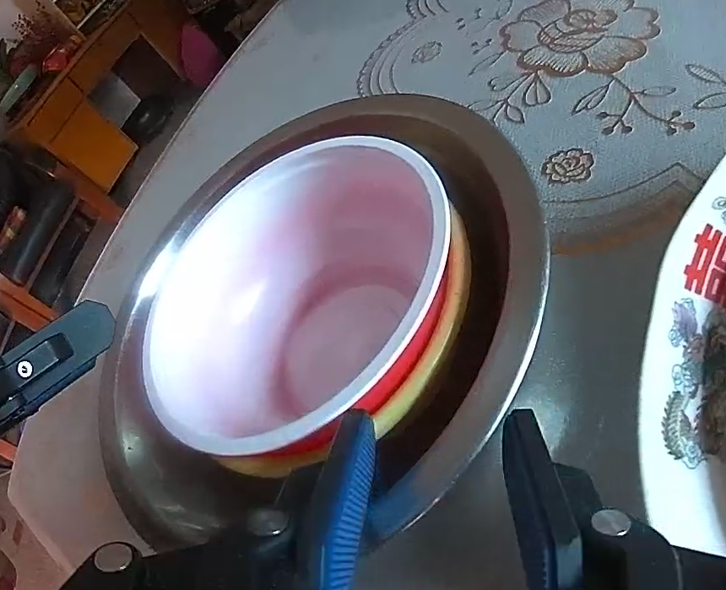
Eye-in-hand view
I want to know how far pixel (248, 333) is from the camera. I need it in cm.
approx. 19.3 cm
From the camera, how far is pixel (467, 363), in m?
approx. 0.124 m
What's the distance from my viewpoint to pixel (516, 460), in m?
approx. 0.098 m
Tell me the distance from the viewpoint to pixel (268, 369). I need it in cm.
approx. 19.0 cm
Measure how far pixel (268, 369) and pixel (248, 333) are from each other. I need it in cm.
approx. 1.5 cm
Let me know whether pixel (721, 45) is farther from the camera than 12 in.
nope
